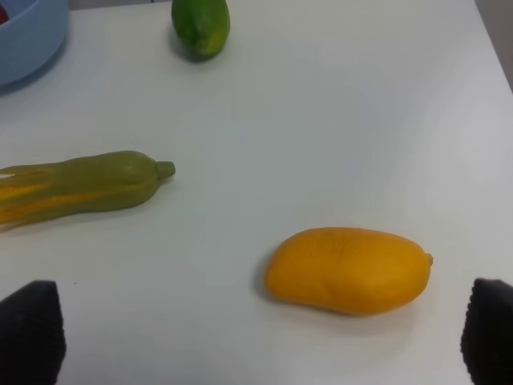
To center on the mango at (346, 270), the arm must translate right.
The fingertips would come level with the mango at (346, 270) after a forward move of 18.9 centimeters.
